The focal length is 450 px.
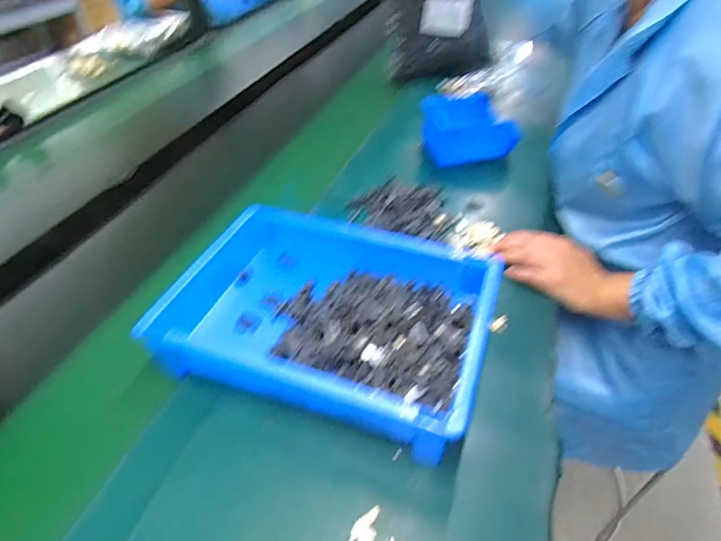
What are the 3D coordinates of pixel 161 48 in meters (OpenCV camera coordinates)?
(-0.527, -0.586, 1.202)

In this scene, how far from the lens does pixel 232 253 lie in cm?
51.7

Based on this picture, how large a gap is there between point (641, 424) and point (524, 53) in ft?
2.24

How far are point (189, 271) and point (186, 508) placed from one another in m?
0.23

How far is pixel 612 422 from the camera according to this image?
0.62 metres

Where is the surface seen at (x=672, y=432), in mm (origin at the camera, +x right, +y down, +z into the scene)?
(442, 230, 628)

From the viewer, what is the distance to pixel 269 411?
40.2cm

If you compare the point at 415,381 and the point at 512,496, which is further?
the point at 415,381

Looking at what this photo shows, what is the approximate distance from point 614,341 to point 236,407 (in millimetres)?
486

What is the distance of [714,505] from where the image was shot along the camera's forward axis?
100.5 centimetres

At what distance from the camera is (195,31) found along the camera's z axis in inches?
49.85

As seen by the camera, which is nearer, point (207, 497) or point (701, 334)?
point (207, 497)

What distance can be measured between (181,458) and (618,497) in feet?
3.54

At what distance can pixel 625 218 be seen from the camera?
0.53m

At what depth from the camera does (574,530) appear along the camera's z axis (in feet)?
3.14

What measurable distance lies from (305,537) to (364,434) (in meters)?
0.09

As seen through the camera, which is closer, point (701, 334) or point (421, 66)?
point (701, 334)

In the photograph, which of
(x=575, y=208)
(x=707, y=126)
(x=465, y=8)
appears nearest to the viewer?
(x=707, y=126)

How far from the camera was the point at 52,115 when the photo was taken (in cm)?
94.4

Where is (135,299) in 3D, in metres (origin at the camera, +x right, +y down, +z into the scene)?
(-0.262, 0.034, 0.528)

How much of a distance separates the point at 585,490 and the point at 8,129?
1431 mm

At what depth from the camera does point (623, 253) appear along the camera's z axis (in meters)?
0.54

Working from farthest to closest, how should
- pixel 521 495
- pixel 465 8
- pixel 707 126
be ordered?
pixel 465 8
pixel 707 126
pixel 521 495
